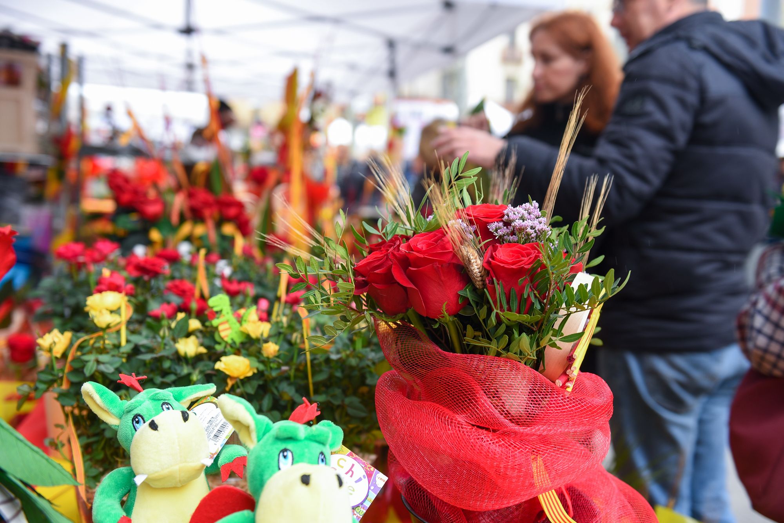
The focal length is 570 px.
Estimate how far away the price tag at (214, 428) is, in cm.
56.5
